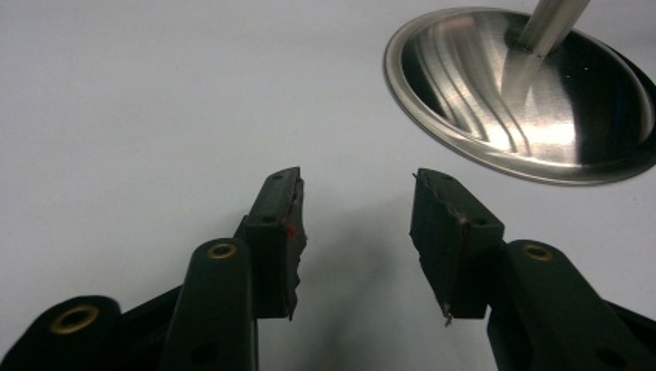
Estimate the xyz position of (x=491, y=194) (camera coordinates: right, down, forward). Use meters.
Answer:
(0.068, 0.003, 0.140)

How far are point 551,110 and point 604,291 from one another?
0.291 ft

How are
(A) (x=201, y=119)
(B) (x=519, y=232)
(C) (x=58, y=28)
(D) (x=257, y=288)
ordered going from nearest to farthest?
(D) (x=257, y=288), (B) (x=519, y=232), (A) (x=201, y=119), (C) (x=58, y=28)

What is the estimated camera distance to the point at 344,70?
18.5cm

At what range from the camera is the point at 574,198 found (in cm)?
14.0

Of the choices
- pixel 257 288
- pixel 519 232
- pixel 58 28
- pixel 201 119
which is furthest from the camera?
pixel 58 28

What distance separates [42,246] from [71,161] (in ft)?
0.130

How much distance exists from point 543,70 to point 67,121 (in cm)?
24.2

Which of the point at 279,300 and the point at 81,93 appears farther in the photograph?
the point at 81,93

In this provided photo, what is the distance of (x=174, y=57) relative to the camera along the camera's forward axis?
0.186 meters

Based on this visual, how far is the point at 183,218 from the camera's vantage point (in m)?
0.128

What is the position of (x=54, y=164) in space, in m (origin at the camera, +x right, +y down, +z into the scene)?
(-0.115, -0.009, 0.140)

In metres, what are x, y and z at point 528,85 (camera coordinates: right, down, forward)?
(0.104, -0.052, 0.173)

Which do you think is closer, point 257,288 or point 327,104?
point 257,288

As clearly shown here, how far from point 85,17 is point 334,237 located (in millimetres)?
213

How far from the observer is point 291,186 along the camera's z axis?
9.0 cm

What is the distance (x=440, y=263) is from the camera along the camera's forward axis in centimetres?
7.9

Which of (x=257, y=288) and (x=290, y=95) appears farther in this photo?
(x=290, y=95)

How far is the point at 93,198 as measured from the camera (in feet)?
0.431

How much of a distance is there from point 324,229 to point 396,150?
52 mm

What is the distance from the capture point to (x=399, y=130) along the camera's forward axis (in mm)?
159

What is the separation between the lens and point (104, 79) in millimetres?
173

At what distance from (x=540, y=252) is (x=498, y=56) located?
0.519ft
